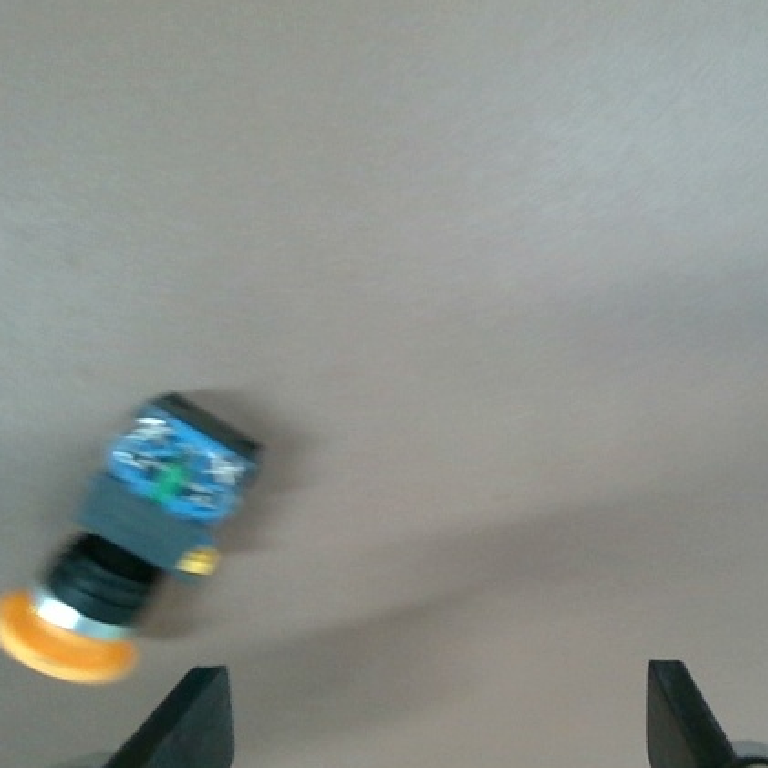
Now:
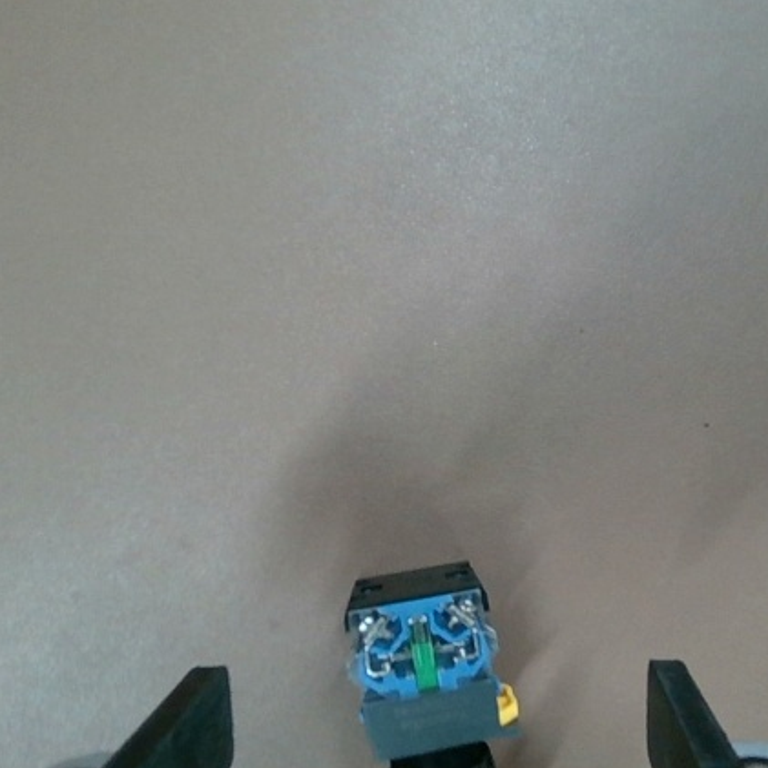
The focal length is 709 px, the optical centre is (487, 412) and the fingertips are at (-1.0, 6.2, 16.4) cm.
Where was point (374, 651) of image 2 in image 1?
[139, 444]
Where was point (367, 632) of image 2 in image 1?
[148, 427]
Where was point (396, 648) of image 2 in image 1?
[157, 455]
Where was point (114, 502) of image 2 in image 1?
[46, 185]
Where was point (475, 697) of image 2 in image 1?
[182, 535]
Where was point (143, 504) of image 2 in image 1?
[66, 206]
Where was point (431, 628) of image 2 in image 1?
[194, 463]
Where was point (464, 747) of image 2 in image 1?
[143, 562]
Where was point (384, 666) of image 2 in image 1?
[137, 460]
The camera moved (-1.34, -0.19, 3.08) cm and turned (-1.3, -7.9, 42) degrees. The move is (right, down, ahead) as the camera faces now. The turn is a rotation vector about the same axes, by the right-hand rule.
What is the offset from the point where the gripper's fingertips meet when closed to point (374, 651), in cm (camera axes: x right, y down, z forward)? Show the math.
Match in image 1: (139, 444)
Lens distortion: small
With the camera's turn undone = (139, 444) rotated by (1.3, 7.9, -42) degrees = (344, 608)
Disparity in y = 608 − 651 = -43 px
Pixels from centre = 608 − 412 = 196 px
Depth = (focal length × move down − pixels from centre × move ahead) ÷ disparity = (709 × (-0.19) − 196 × 3.08) ÷ (-43) = (-134.71 − 603.68) ÷ (-43) = -738.39 ÷ (-43) = 17.2 cm
Right of the camera = (x − centre x) × depth ÷ focal length = (374 − 487) × 17.2 ÷ 709 = -2.7 cm
Down from the camera = (y − centre y) × depth ÷ focal length = (651 − 412) × 17.2 ÷ 709 = 5.8 cm
From the fingertips = (right, down, depth) − fingertips = (-2.7, 5.8, 17.2) − (-1.0, 6.2, 16.4) = (-1.7, -0.4, 0.8) cm
Between the fingers? maybe
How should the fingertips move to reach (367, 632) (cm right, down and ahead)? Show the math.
Match in image 1: (148, 427)
Lens distortion: small
With the camera's turn undone = (148, 427) rotated by (1.3, 7.9, -42) degrees = (339, 590)
Disparity in y = 590 − 632 = -42 px
Pixels from centre = 590 − 412 = 178 px
Depth = (focal length × move down − pixels from centre × move ahead) ÷ disparity = (709 × (-0.19) − 178 × 3.08) ÷ (-42) = (-134.71 − 548.24) ÷ (-42) = -682.95 ÷ (-42) = 16.3 cm
Right of the camera = (x − centre x) × depth ÷ focal length = (367 − 487) × 16.3 ÷ 709 = -2.8 cm
Down from the camera = (y − centre y) × depth ÷ focal length = (632 − 412) × 16.3 ÷ 709 = 5.1 cm
From the fingertips = (right, down, depth) − fingertips = (-2.8, 5.1, 16.3) − (-1.0, 6.2, 16.4) = (-1.8, -1.1, -0.1) cm
Between the fingers? maybe
